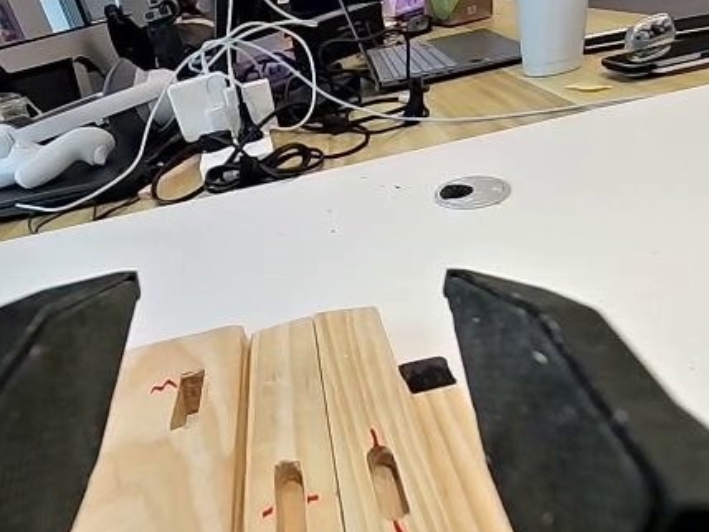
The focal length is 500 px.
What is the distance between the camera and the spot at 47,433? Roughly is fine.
6 centimetres
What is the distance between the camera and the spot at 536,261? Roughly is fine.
32 centimetres
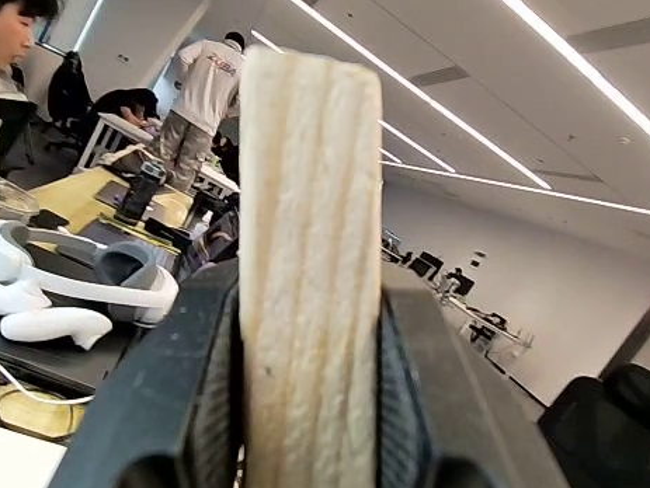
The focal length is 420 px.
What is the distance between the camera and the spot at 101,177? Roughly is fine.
162 centimetres
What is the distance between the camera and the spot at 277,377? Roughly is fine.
7 centimetres
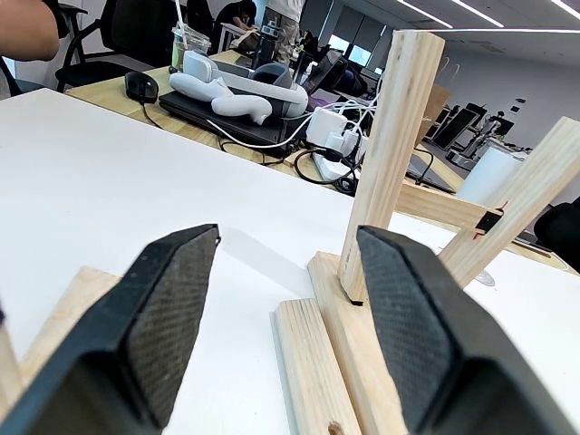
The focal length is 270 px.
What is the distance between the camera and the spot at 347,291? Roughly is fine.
25 centimetres
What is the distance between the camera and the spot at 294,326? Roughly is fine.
22 centimetres
